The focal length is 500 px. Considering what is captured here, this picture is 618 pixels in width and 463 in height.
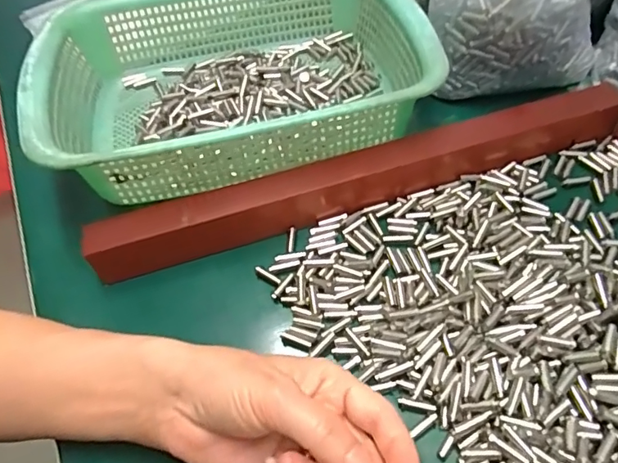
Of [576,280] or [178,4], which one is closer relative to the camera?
[576,280]

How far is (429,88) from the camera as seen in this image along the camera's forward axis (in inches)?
12.95

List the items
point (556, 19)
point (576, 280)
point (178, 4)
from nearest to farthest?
point (576, 280) < point (556, 19) < point (178, 4)

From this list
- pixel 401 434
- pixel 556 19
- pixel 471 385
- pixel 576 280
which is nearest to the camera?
pixel 401 434

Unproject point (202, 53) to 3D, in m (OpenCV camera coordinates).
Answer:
(-0.104, -0.176, 0.489)

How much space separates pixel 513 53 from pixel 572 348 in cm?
22.3

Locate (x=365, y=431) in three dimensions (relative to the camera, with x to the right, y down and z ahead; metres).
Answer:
(0.027, 0.094, 0.236)

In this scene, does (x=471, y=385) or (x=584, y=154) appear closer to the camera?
(x=471, y=385)

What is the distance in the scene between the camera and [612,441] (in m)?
0.243

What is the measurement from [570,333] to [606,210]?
0.360 ft

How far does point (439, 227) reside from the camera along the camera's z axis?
0.348 m

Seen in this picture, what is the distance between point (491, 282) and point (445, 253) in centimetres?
3.8

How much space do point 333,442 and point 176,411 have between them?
0.261ft

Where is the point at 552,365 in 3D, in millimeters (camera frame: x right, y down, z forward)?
(140, 77, 281)

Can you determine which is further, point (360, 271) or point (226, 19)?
point (226, 19)

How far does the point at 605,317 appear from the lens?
287 mm

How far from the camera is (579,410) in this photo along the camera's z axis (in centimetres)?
26.5

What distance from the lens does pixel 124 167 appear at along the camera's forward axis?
1.091ft

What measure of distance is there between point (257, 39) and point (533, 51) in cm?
26.0

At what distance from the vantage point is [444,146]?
1.175 feet

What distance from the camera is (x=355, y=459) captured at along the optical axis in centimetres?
21.0

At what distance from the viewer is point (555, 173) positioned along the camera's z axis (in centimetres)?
36.5

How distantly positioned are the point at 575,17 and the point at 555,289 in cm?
21.7
